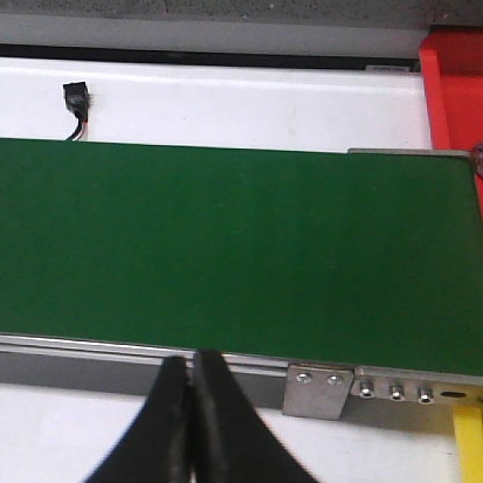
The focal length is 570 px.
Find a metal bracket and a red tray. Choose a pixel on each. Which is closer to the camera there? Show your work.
Metal bracket: pixel (316, 392), depth ≈ 31.2 cm
Red tray: pixel (469, 67), depth ≈ 50.3 cm
Depths: 31.2 < 50.3
Answer: metal bracket
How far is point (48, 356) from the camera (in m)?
0.32
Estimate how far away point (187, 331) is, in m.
0.31
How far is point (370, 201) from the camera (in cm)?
35.1
